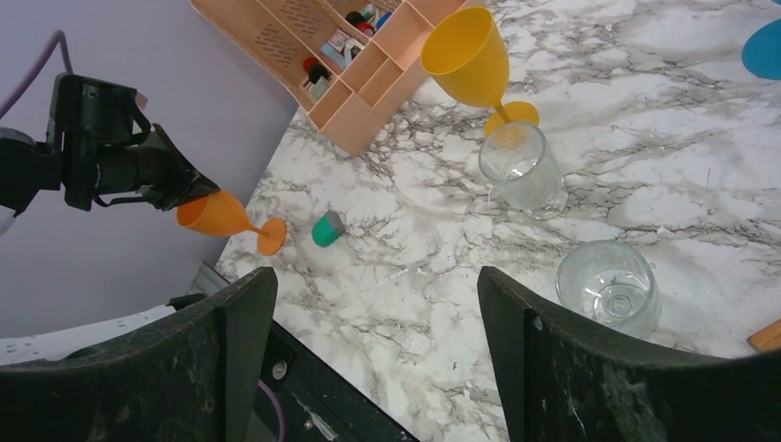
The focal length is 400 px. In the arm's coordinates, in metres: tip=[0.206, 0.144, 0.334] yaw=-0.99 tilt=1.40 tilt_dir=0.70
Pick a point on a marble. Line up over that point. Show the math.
Marble: pixel (659, 123)
Spot straight below the gripper: (579, 371)
Error right in the image ~ 0.136 m
Error up in the image ~ 0.241 m
Image right, in the arm's axes = (cos(yaw), sin(yaw)) = (cos(-0.99), sin(-0.99)) = (0.549, -0.836)
Image up, in the arm's axes = (-sin(yaw), cos(yaw)) = (0.836, 0.549)
Move = error right * image right + error up * image up = 0.136 * (0.549, -0.836) + 0.241 * (0.836, 0.549) = (0.276, 0.019) m
Target = tip + move = (0.206, 0.144) + (0.276, 0.019) = (0.482, 0.163) m
Length of the move = sqrt(0.276**2 + 0.019**2) = 0.277 m
Lined up before moving (within 0.02 m)? 0.277 >= 0.02, so no
